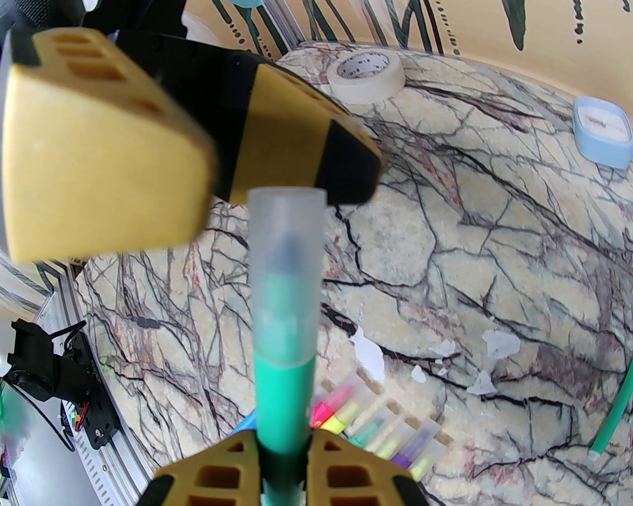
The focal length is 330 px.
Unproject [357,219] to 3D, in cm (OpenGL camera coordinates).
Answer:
(7.5, 3.8, -33.7)

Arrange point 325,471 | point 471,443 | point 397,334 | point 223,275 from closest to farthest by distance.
point 325,471 < point 471,443 < point 397,334 < point 223,275

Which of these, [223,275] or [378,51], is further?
[378,51]

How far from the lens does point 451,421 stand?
0.207 m

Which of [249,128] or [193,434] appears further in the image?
[193,434]

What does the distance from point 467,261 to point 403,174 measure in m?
0.125

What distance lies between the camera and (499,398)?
19.7cm

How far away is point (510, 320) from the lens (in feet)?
0.726

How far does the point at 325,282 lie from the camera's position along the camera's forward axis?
0.319 m

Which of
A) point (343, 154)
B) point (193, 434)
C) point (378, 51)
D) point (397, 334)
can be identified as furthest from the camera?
point (378, 51)

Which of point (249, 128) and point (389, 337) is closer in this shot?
point (249, 128)

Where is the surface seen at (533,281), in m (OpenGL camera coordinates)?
(0.215, -0.022, -0.224)

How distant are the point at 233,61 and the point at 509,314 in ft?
0.872

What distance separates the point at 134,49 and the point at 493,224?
0.309 m

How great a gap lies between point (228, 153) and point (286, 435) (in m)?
0.100

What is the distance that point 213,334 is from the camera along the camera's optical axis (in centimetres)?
34.6

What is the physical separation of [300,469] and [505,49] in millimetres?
560

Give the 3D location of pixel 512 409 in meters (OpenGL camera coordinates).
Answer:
(0.176, -0.119, -0.187)

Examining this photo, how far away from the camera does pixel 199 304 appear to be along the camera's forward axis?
1.228 ft

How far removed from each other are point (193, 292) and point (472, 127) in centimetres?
39.4

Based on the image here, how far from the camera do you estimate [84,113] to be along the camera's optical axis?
0.036 m

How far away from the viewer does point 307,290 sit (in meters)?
0.063

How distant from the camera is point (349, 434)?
0.771 feet
